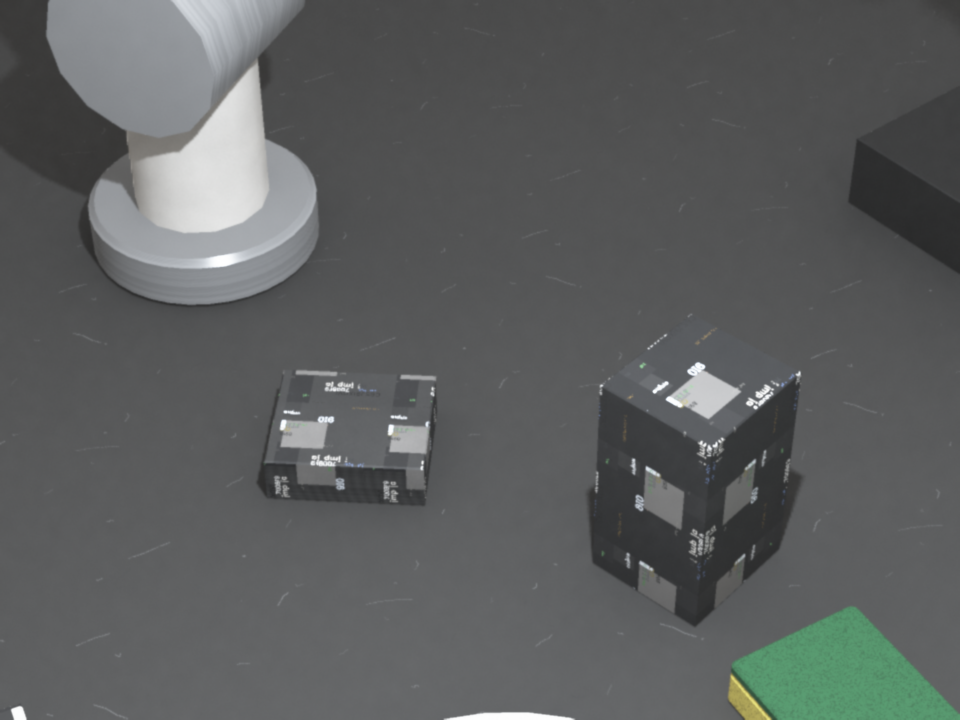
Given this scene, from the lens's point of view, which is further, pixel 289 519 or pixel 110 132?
pixel 110 132

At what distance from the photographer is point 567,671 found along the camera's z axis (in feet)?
3.374

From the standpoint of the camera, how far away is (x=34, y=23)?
4.844 feet

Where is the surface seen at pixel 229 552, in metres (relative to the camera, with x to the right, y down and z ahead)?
(-0.130, 0.100, 1.090)

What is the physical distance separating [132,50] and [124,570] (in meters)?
0.283

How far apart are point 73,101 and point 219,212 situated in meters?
0.226

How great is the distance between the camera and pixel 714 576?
3.408ft

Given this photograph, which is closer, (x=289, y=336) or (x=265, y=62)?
(x=289, y=336)

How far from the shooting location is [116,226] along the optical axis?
1242mm

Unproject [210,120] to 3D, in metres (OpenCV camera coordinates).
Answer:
(-0.153, -0.136, 1.189)

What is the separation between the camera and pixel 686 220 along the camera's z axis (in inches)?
51.22

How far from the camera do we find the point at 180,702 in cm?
101.5

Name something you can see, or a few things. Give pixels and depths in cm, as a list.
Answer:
- box (352,437): 111.5 cm

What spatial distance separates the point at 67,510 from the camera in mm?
1114

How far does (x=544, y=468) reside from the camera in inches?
44.72

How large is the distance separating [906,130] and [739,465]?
370 millimetres

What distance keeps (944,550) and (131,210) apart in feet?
1.689

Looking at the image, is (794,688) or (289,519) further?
(289,519)
